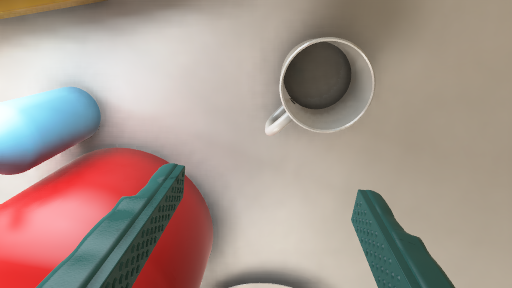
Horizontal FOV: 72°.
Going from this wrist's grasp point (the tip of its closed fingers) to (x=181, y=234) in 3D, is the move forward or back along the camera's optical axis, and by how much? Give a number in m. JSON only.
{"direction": "forward", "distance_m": 0.208}

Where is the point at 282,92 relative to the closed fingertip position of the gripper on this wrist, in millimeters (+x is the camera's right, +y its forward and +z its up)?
(19, 168, 73)

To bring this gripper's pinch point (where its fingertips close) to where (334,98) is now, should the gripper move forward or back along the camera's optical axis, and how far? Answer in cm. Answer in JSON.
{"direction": "forward", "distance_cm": 25.6}

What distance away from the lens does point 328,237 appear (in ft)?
1.594

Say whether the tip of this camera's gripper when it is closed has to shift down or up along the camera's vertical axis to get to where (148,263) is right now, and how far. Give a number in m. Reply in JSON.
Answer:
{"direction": "down", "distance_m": 0.080}

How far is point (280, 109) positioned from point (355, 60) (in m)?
0.098

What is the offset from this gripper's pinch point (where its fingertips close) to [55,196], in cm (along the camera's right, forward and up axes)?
(-18.9, 15.3, -2.5)

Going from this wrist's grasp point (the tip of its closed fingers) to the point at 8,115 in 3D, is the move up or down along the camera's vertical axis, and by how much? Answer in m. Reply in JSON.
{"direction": "up", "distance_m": 0.049}

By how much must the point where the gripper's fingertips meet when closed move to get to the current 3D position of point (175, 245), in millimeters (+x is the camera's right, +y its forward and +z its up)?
(-88, 187, -79)

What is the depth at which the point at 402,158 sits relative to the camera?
44.5 centimetres

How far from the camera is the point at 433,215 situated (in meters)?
0.466

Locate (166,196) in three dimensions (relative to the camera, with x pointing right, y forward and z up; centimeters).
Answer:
(-3.5, 13.6, -2.0)

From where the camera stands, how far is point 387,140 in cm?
44.0

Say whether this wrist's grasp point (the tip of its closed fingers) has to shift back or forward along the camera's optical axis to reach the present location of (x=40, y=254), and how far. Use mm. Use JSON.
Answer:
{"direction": "forward", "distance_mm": 110}

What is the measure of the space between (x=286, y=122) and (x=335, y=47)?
0.391ft

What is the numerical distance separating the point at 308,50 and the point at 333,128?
0.374 feet

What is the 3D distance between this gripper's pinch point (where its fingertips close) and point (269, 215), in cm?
32.4

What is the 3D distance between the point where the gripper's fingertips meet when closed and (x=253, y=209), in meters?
0.321

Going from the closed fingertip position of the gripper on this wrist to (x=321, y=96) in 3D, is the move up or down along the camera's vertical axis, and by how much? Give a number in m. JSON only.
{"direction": "up", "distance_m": 0.081}

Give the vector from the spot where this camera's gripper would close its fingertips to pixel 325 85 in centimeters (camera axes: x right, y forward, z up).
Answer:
(7.7, 25.2, 9.3)
